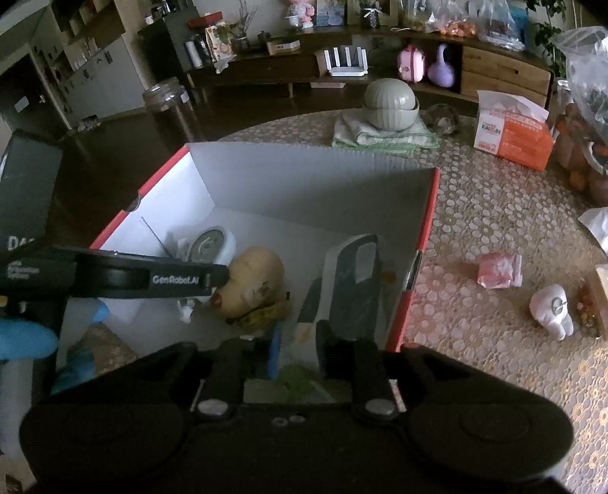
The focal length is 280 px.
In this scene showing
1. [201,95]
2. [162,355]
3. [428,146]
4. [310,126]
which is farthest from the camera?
[201,95]

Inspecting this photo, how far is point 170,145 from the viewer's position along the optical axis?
1.210 ft

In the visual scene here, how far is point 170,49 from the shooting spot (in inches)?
65.04

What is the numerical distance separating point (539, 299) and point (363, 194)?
0.201 m

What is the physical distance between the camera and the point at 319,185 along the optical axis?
0.265 metres

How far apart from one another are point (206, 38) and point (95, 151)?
1.739 m

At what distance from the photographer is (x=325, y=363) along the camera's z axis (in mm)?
97

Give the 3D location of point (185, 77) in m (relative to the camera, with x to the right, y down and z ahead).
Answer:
(-0.942, -1.520, 1.871)

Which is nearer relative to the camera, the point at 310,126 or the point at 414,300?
the point at 414,300

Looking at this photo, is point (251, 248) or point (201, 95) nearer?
point (251, 248)

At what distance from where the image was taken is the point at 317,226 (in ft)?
1.033

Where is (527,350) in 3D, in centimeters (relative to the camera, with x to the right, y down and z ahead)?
(21.1, 8.4, 18.8)

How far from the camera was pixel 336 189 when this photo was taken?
0.259 meters

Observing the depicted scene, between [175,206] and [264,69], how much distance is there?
176.9 centimetres

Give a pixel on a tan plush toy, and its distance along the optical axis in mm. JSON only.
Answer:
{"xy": [255, 277], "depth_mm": 240}

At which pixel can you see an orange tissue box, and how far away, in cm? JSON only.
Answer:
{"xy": [513, 137], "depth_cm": 29.9}

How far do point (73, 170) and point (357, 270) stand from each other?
3.376 meters

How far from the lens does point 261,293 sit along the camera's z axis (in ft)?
0.791

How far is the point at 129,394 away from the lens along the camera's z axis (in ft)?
0.178

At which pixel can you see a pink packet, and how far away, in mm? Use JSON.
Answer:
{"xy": [498, 270], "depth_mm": 218}
